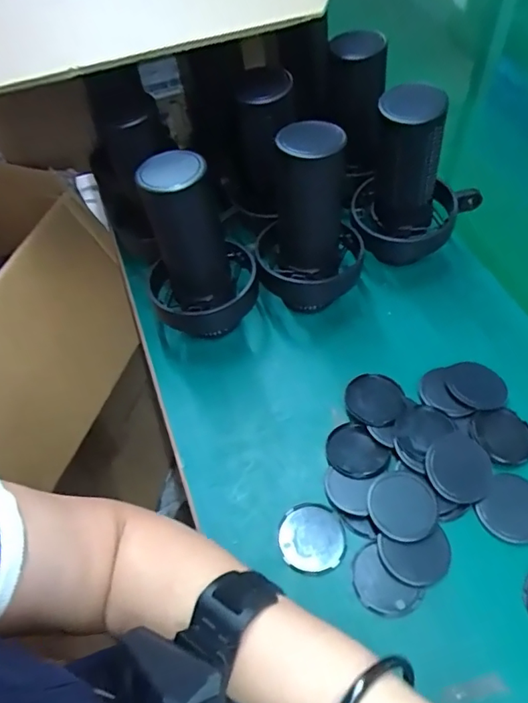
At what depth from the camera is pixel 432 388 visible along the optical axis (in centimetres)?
44.2

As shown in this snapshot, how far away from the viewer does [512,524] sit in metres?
0.368

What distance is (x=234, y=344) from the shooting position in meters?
0.489

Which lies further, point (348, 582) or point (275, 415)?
point (275, 415)

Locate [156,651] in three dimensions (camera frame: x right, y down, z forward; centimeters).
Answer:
(-5.6, 15.6, 26.2)

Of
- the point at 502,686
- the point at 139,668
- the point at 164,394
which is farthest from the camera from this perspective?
the point at 164,394

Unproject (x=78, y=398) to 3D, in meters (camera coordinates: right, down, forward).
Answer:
(-0.215, 0.055, 0.592)

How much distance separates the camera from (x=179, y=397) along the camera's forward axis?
0.462 meters

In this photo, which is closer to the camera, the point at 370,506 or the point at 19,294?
the point at 370,506

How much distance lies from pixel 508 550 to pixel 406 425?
0.113 m

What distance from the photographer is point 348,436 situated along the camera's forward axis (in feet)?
1.371

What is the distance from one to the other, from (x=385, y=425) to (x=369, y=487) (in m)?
0.057

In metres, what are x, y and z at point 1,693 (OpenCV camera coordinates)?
(-0.104, 0.136, 0.200)

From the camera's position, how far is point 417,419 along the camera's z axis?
41.2cm

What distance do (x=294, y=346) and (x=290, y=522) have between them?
168 mm

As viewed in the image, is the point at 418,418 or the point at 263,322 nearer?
the point at 418,418

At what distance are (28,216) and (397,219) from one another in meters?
0.482

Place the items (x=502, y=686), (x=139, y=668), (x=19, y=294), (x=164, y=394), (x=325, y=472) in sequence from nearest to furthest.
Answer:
(x=139, y=668) < (x=502, y=686) < (x=325, y=472) < (x=164, y=394) < (x=19, y=294)

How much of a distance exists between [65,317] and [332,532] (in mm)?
379

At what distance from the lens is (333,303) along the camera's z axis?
50.3cm

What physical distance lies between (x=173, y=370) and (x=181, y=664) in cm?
26.9

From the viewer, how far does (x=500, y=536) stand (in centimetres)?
36.4

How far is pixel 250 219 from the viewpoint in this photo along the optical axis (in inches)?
20.19
